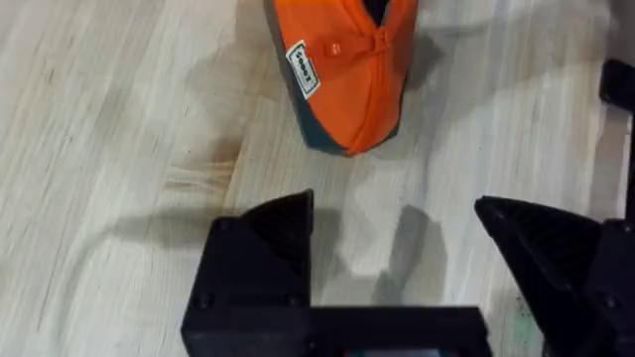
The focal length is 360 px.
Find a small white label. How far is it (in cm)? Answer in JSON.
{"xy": [303, 67], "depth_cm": 26.1}
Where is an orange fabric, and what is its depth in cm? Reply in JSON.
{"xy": [358, 51], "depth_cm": 22.3}
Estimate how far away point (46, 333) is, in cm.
23.8
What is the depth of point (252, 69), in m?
0.299
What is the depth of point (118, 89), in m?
0.276
